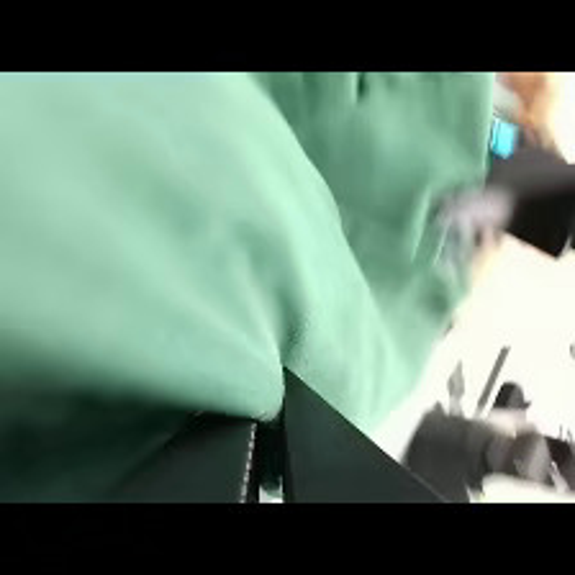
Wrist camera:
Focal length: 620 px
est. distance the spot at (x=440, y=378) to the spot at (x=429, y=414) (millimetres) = 65
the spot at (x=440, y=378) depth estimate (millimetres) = 716
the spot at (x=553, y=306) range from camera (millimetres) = 774
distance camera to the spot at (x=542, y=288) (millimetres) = 753
